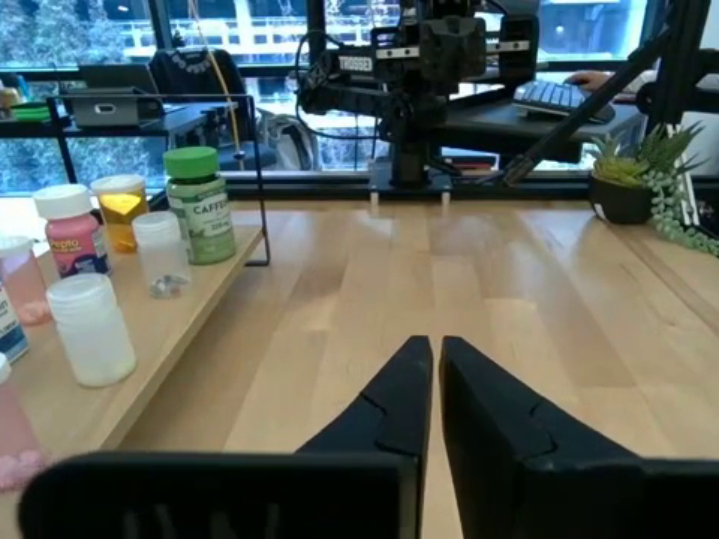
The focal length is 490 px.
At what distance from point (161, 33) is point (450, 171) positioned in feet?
8.786

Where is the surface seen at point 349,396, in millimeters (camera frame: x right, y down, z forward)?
(-6, 89, 341)

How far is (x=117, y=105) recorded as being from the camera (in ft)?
6.942

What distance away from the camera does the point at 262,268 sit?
537 mm

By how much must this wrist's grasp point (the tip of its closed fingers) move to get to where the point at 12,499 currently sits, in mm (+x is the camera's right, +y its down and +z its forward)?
(-169, 81, 112)

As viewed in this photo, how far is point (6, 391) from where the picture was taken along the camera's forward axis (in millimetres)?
229

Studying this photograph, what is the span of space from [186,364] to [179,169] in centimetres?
16.8

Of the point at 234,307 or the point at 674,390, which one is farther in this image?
the point at 234,307

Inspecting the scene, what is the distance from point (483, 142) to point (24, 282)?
703 millimetres

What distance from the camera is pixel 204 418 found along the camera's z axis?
1.071ft

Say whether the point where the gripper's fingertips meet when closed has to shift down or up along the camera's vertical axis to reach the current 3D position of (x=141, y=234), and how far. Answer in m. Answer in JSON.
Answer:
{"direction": "up", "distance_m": 0.047}

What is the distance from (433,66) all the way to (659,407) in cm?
39.0

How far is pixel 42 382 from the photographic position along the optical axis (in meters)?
0.294

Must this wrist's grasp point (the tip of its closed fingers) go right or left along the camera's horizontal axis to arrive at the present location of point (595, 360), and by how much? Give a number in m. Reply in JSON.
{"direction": "right", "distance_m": 0.166}

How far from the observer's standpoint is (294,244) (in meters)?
0.591

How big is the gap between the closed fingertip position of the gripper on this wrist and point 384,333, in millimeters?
305

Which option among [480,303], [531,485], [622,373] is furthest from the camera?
[480,303]

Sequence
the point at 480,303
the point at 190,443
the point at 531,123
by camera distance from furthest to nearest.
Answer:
the point at 531,123 > the point at 480,303 > the point at 190,443

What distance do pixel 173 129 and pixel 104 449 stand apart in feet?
6.912

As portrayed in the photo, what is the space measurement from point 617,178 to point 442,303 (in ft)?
0.960

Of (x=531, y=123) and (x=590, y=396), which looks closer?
(x=590, y=396)

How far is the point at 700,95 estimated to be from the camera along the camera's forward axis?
68.2cm

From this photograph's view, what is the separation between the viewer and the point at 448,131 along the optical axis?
0.868m

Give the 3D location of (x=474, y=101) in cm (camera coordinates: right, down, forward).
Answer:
(23.5, -34.3, 97.4)

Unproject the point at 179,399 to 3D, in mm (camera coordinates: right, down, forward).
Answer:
(-125, 90, 344)

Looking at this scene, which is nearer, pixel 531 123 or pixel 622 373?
pixel 622 373

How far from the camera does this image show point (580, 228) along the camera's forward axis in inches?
24.16
